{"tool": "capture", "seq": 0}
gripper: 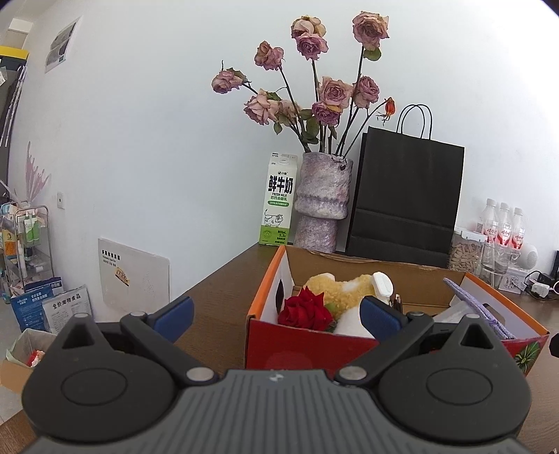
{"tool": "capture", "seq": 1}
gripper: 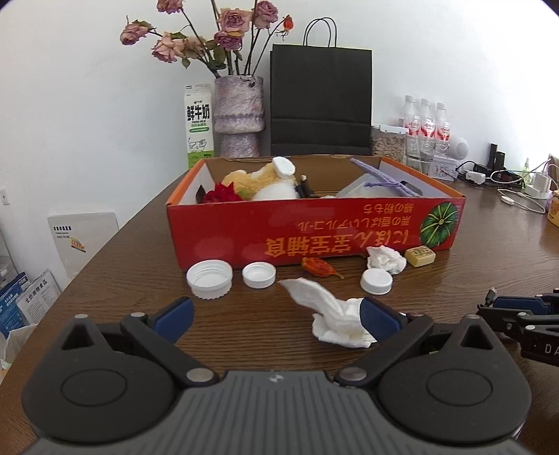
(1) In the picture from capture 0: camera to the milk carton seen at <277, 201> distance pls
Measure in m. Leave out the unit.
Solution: 0.637
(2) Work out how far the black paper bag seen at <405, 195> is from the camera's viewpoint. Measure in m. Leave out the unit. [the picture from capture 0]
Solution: 0.549
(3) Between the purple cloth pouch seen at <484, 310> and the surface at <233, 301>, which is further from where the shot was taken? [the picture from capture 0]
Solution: surface at <233, 301>
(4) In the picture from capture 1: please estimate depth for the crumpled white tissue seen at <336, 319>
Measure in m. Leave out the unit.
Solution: 0.164
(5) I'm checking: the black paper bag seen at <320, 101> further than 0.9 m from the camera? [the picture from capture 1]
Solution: nope
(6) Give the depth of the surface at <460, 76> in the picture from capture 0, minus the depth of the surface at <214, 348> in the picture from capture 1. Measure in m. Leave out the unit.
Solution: 0.357
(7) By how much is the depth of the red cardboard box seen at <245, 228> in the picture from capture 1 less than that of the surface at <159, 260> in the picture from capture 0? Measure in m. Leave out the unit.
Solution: 0.653
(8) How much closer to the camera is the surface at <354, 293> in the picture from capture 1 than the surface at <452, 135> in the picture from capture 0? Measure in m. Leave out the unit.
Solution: 0.352
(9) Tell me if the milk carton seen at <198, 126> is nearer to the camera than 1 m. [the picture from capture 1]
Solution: yep
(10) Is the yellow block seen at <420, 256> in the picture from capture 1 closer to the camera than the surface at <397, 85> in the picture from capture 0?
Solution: yep
